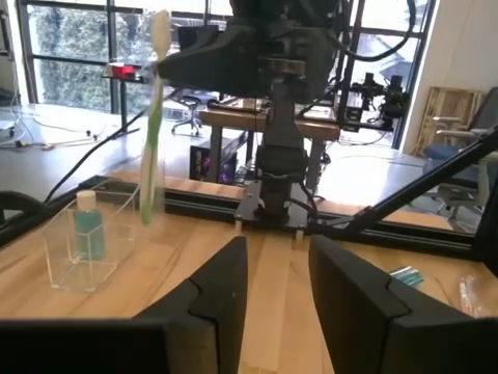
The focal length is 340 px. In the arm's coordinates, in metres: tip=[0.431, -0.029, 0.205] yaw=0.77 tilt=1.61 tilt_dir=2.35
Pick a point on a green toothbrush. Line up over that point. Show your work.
Green toothbrush: pixel (160, 19)
Going straight down, the gripper lands: below the picture
Error right in the picture ≈ -0.091 m
Error up in the picture ≈ 0.186 m
Picture right, in the arm's axes = (cos(yaw), sin(yaw)) = (cos(0.77), sin(0.77)) = (0.718, 0.696)
Picture up, in the arm's axes = (-sin(yaw), cos(yaw)) = (-0.696, 0.718)
Move = error right · picture right + error up · picture up = -0.091 · (0.718, 0.696) + 0.186 · (-0.696, 0.718) = (-0.195, 0.070) m
New position = tip + move = (0.431, -0.029) + (-0.195, 0.070) = (0.236, 0.041) m
Length of the move = √((-0.195)² + 0.070²) = 0.207 m
Lined up before moving (within 0.02 m)? 0.207 ≥ 0.02, so no
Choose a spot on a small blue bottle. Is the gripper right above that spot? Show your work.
Small blue bottle: pixel (88, 223)
Going straight down, the gripper lands: below the picture
Error right in the picture ≈ -0.204 m
Error up in the picture ≈ 0.294 m
Picture right, in the arm's axes = (cos(yaw), sin(yaw)) = (cos(0.77), sin(0.77)) = (0.718, 0.696)
Picture up, in the arm's axes = (-sin(yaw), cos(yaw)) = (-0.696, 0.718)
Move = error right · picture right + error up · picture up = -0.204 · (0.718, 0.696) + 0.294 · (-0.696, 0.718) = (-0.351, 0.069) m
New position = tip + move = (0.431, -0.029) + (-0.351, 0.069) = (0.080, 0.040) m
Length of the move = √((-0.351)² + 0.069²) = 0.358 m
Lined up (within 0.02 m)? 0.358 ≥ 0.02, so no
